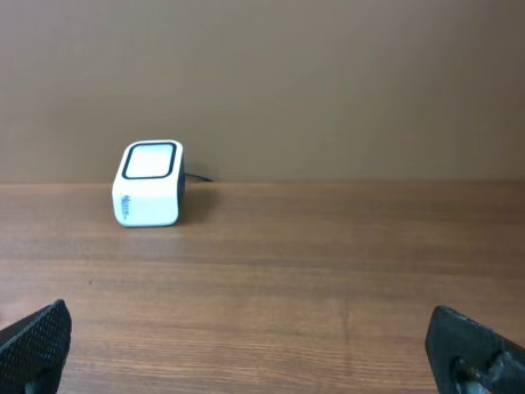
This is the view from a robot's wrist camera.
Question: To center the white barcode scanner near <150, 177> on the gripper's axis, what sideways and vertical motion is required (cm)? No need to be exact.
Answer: Move 14 cm to the left and 13 cm down.

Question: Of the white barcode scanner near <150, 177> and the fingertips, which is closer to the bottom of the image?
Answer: The fingertips are closer to the bottom edge than the white barcode scanner near <150, 177>.

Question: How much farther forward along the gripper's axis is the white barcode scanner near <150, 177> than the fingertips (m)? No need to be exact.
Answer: I'd say 0.40 m.

